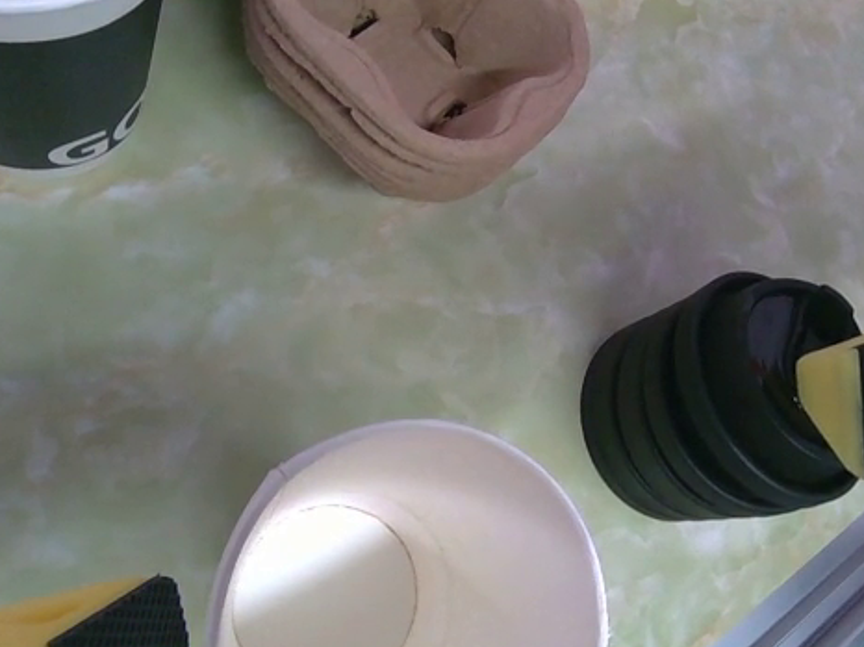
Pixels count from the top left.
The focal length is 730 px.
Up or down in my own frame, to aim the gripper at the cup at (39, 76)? Move the gripper up.
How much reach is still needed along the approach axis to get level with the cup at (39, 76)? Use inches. I'd say 4.6 in.
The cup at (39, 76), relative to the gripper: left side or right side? left
